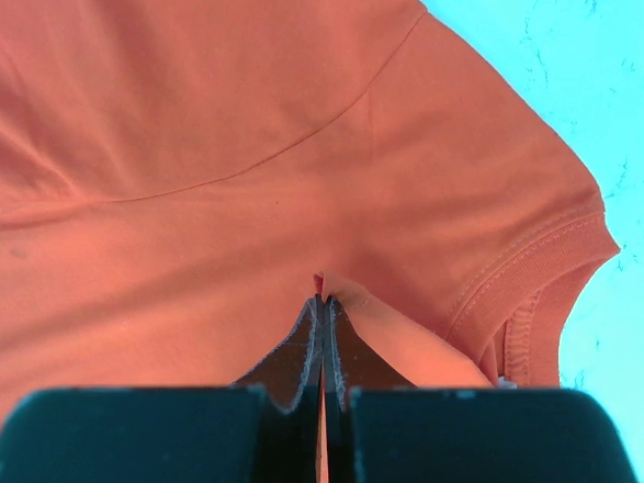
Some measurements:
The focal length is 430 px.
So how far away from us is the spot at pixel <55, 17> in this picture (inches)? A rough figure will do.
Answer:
~7 in
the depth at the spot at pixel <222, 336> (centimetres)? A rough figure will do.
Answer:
~22 cm
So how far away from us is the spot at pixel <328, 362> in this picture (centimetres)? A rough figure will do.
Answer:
~9 cm
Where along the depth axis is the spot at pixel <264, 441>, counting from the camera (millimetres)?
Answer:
~40 mm
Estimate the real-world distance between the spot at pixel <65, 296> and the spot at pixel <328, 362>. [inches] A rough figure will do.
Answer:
~7 in
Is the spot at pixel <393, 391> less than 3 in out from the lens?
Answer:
yes
